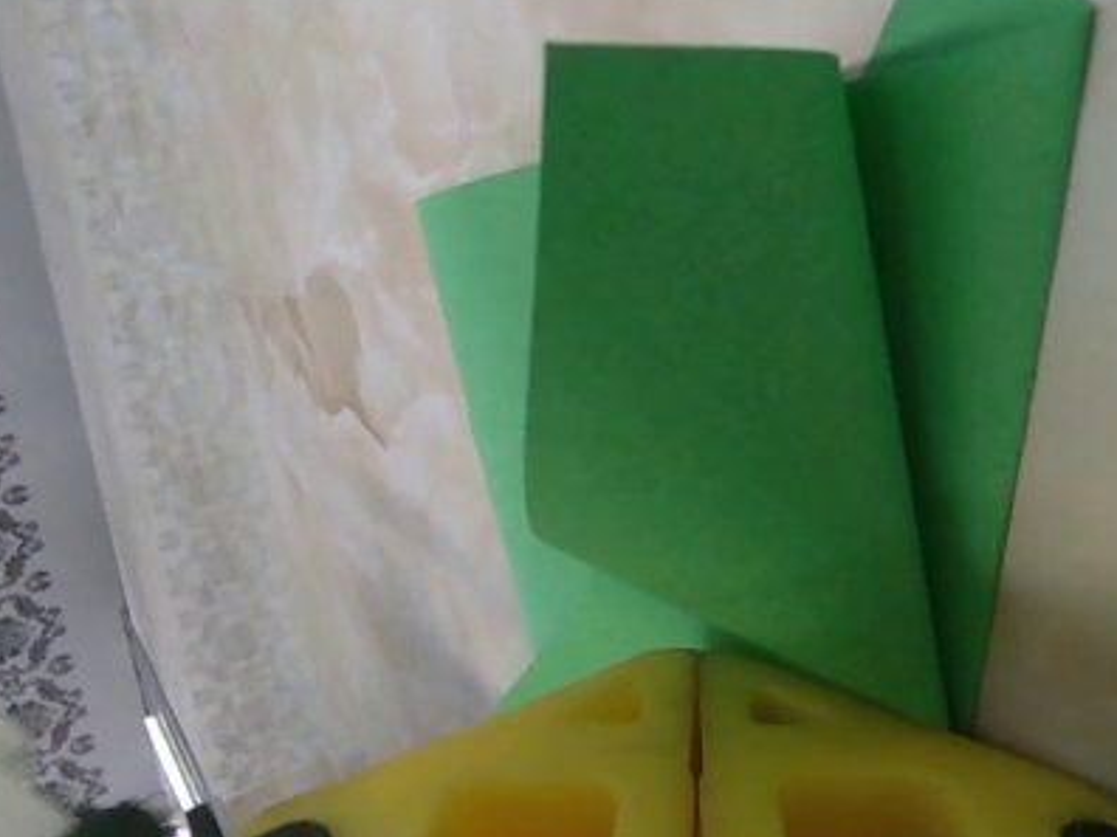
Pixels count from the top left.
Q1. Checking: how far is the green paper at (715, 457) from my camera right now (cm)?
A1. 6.6cm

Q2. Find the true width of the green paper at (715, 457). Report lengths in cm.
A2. 2.2cm

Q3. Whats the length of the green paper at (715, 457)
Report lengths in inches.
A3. 1.4in

